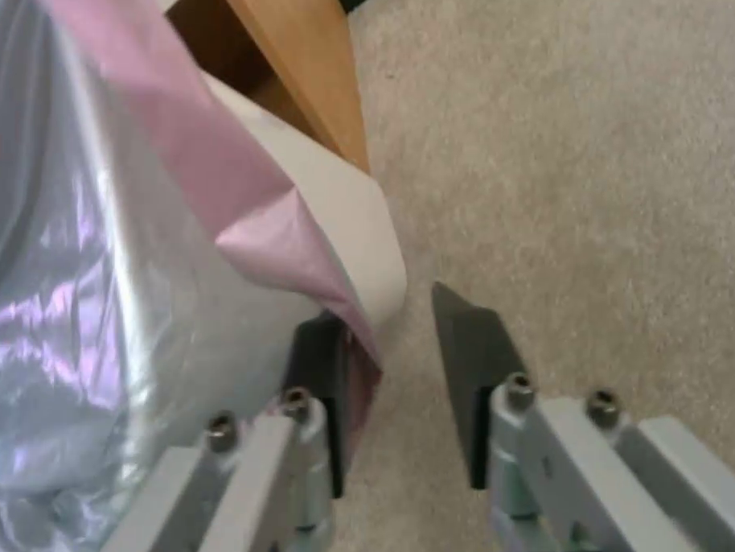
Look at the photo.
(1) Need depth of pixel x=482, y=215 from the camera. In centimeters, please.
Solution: about 47.7 centimeters
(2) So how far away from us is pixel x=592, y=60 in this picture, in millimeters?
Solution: about 477 millimeters
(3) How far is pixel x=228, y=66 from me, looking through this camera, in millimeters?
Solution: about 712 millimeters
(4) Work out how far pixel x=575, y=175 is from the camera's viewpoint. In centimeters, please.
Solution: about 44.1 centimeters
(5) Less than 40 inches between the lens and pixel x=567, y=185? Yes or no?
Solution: yes
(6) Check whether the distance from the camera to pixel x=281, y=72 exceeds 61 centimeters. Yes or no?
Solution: no
